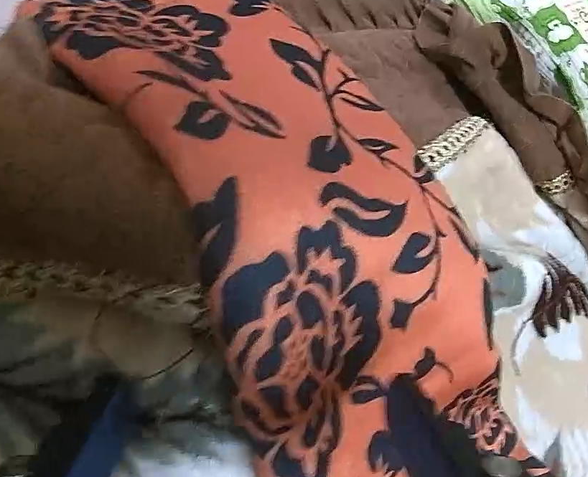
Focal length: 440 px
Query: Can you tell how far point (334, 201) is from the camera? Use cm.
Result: 12.2
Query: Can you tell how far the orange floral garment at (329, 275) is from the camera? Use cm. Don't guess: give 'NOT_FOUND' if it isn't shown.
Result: 11.5
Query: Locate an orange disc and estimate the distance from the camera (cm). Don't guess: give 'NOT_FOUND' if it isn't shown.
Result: NOT_FOUND
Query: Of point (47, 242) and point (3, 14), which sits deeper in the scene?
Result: point (3, 14)
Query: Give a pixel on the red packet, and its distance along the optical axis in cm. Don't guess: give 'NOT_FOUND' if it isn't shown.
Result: NOT_FOUND
